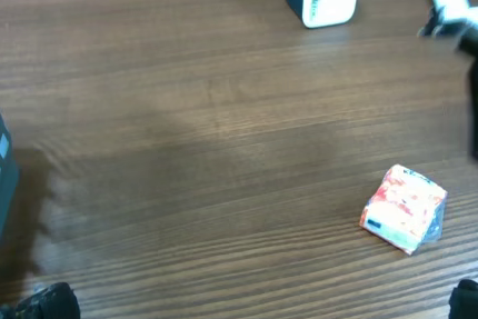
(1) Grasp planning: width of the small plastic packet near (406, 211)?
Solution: roughly 70 millimeters
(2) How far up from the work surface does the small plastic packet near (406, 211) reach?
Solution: roughly 37 millimeters
